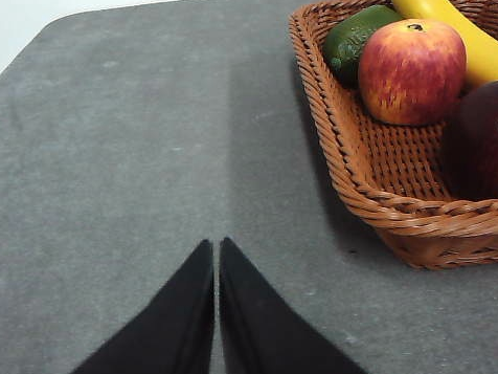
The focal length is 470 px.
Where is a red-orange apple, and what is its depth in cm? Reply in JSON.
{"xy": [412, 64], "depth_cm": 30.7}
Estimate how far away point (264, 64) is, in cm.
48.8
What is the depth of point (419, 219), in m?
0.201
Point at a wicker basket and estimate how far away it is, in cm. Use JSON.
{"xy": [384, 169], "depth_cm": 30.6}
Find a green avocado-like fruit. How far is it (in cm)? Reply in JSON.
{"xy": [347, 38], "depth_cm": 37.7}
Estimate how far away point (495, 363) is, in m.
0.206
